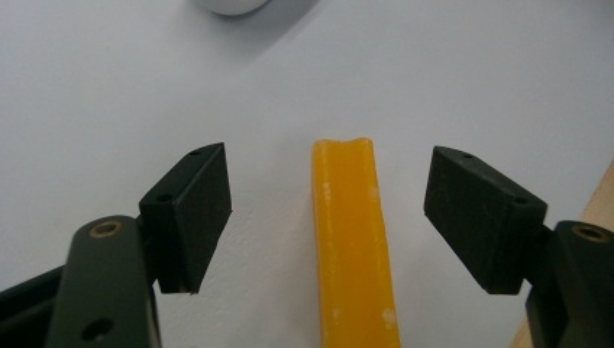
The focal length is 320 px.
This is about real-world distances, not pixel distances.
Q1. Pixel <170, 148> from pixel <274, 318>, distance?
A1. 5.3 inches

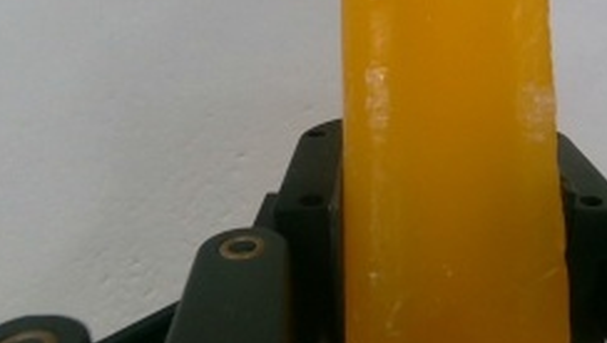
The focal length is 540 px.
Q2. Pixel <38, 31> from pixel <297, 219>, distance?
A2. 5.2 inches

